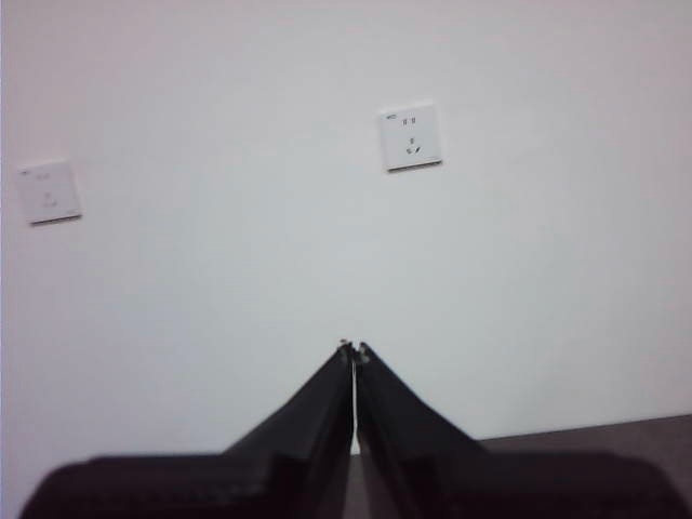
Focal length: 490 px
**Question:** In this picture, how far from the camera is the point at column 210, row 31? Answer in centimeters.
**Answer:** 70.9 cm.

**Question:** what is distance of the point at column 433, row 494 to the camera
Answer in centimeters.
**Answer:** 5.6 cm from the camera.

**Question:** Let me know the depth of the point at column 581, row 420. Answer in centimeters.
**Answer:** Roughly 79.8 cm from the viewpoint.

